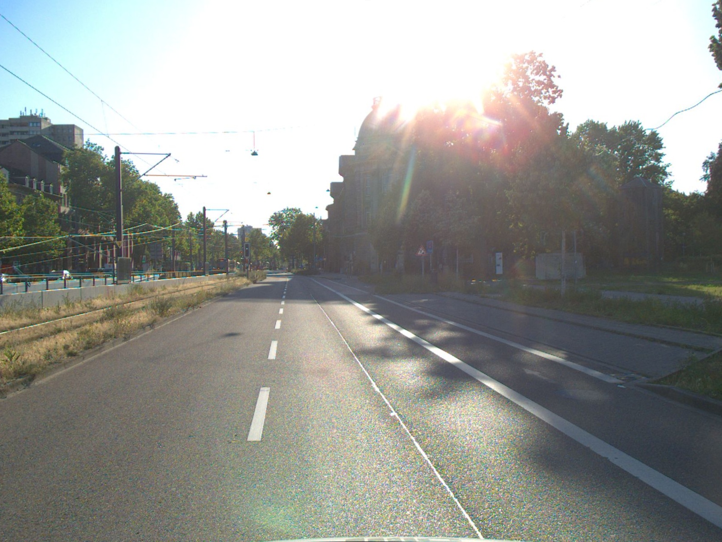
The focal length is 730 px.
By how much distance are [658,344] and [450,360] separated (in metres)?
4.51

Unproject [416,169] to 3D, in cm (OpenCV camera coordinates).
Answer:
(544, -949, 7121)

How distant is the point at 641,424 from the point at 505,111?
5764 cm

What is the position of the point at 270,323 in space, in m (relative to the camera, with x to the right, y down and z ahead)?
(-2.44, 1.35, 19.62)

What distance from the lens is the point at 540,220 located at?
83.8 feet

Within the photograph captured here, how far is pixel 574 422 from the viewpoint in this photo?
7460 mm

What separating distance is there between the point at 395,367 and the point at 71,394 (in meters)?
4.70

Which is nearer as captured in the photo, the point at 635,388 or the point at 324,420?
the point at 324,420

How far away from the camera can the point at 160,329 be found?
1735 cm

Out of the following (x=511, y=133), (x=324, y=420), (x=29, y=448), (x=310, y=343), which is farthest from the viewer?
(x=511, y=133)

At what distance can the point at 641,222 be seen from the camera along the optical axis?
7092cm

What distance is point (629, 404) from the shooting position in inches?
330

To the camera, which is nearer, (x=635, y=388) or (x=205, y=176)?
(x=635, y=388)

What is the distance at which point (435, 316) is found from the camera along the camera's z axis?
22735 mm

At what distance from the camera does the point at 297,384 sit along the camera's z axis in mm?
9658

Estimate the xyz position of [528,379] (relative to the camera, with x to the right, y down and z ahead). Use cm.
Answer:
(234, 144, 1017)

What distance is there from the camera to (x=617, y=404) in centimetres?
845

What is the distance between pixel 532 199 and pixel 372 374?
50.6ft

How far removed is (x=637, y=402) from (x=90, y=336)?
32.7 feet

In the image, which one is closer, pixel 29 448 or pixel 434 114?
pixel 29 448

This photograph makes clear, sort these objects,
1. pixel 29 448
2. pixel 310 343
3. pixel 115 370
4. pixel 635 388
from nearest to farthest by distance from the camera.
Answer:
pixel 29 448 → pixel 635 388 → pixel 115 370 → pixel 310 343

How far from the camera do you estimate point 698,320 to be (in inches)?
645

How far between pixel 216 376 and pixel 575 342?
7.78 meters
